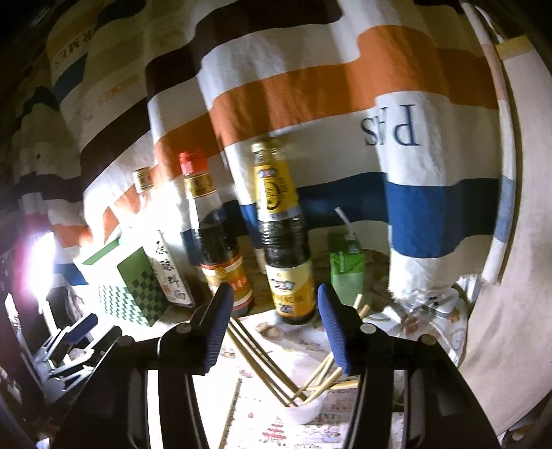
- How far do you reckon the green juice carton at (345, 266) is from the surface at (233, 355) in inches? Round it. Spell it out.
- ten inches
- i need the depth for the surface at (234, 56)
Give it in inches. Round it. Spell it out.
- seven inches
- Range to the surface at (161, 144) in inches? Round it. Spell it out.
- ten inches
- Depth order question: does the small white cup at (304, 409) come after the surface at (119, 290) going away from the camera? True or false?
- false
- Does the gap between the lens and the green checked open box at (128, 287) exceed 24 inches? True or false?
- false
